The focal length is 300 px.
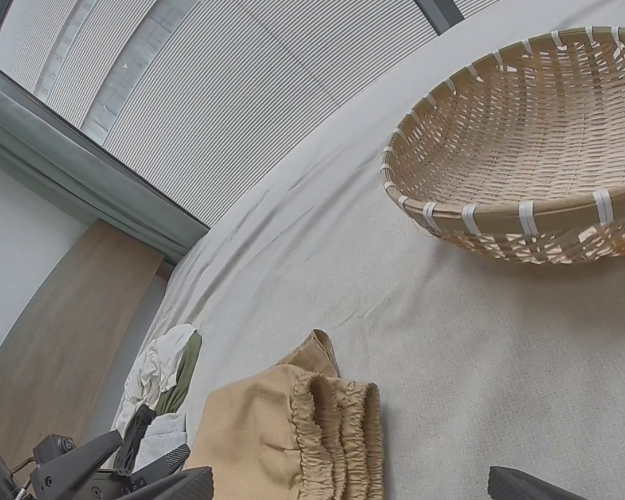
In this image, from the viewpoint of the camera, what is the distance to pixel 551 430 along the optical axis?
10.5cm

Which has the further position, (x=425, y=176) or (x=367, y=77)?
(x=367, y=77)

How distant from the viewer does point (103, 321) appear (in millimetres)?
1047

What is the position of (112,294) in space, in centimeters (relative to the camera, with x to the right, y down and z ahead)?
(-86.0, 14.8, 115.1)

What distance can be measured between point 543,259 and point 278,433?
23.4 centimetres

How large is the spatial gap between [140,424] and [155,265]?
104.0 cm

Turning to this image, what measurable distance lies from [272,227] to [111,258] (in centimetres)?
104.0

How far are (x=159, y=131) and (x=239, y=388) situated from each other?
4.352ft

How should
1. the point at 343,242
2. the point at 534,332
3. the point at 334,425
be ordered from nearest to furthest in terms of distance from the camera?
the point at 534,332, the point at 334,425, the point at 343,242

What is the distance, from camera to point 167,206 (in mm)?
1364

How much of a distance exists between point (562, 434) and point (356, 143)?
612 millimetres

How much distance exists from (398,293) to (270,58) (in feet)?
3.875

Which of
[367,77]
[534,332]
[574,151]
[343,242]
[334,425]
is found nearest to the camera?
[534,332]

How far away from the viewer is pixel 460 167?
286 millimetres

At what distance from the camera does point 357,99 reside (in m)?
0.957

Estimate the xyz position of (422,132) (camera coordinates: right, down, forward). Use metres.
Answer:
(0.110, -0.126, 0.295)

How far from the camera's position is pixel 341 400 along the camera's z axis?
0.195 metres

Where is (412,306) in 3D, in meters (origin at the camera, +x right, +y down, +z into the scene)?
(0.085, 0.046, 0.241)

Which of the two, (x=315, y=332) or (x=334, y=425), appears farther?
(x=315, y=332)

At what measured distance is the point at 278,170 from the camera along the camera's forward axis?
1.063m

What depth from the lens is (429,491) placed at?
131 millimetres

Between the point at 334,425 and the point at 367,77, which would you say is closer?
the point at 334,425

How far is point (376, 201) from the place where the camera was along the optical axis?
0.405m
